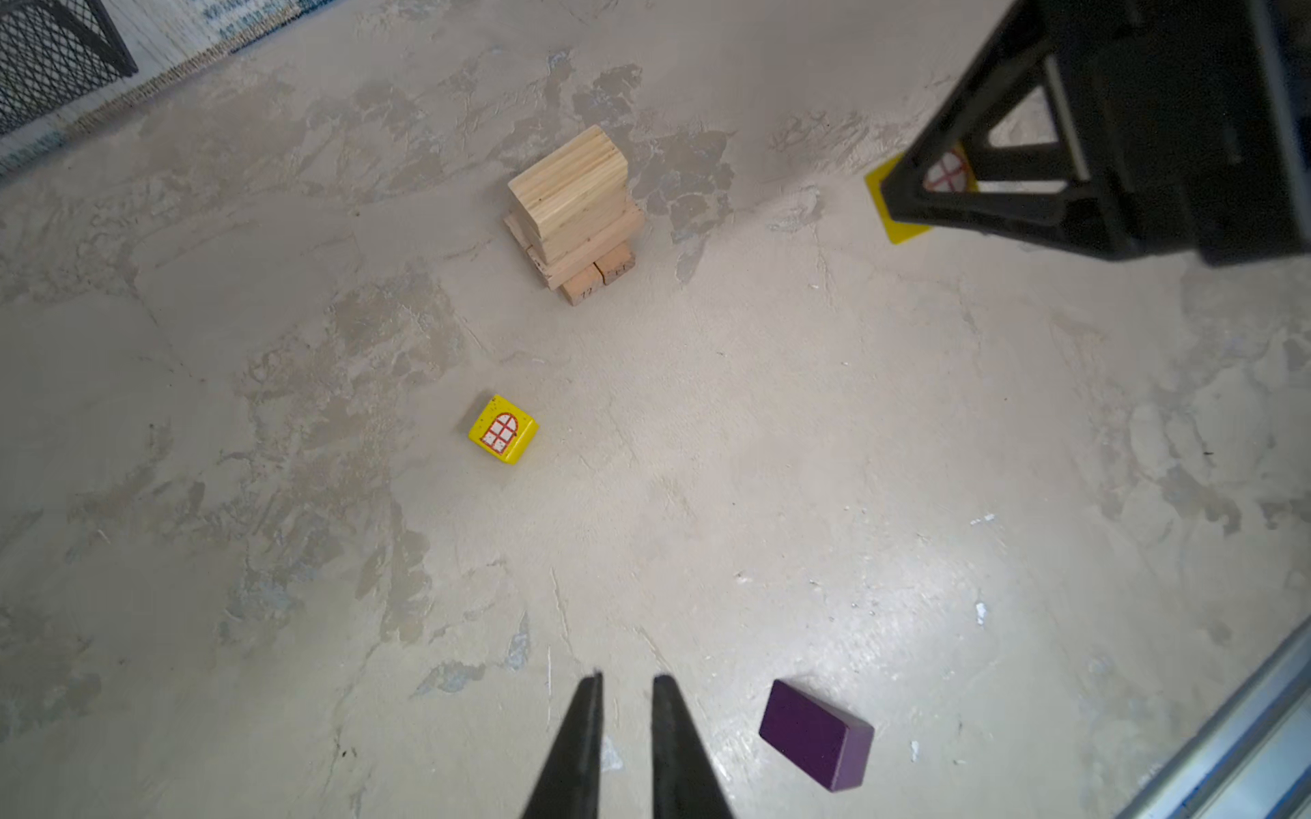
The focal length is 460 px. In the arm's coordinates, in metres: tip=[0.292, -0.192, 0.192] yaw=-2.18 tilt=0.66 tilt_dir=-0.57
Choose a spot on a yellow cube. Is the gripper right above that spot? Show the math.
Yellow cube: at (502, 430)
Going straight down, the gripper lands at: (633, 549)
Error right in the picture ≈ -0.076 m
Error up in the picture ≈ 0.064 m
Picture right, in the arm's axes = (cos(yaw), sin(yaw)) = (cos(-2.18), sin(-2.18)) = (-0.572, -0.820)
Picture up, in the arm's axes = (-sin(yaw), cos(yaw)) = (0.820, -0.572)
Move = error right × picture right + error up × picture up = -0.076 × (-0.572, -0.820) + 0.064 × (0.820, -0.572) = (0.096, 0.026) m
Target = tip + move = (0.292, -0.192) + (0.096, 0.026) = (0.388, -0.166) m
Distance to move = √(0.096² + 0.026²) = 0.099 m
Lined up (within 0.02 m)? 0.099 ≥ 0.02, so no
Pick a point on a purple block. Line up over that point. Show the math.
Purple block: at (816, 735)
Going straight down, the gripper lands at: (633, 549)
Error right in the picture ≈ 0.093 m
Error up in the picture ≈ -0.083 m
Picture right, in the arm's axes = (cos(yaw), sin(yaw)) = (cos(-2.18), sin(-2.18)) = (-0.572, -0.820)
Picture up, in the arm's axes = (-sin(yaw), cos(yaw)) = (0.820, -0.572)
Move = error right × picture right + error up × picture up = 0.093 × (-0.572, -0.820) + (-0.083) × (0.820, -0.572) = (-0.121, -0.029) m
Target = tip + move = (0.292, -0.192) + (-0.121, -0.029) = (0.171, -0.221) m
Distance to move = √((-0.121)² + (-0.029)²) = 0.124 m
Lined up to begin with (within 0.02 m)? 0.124 ≥ 0.02, so no
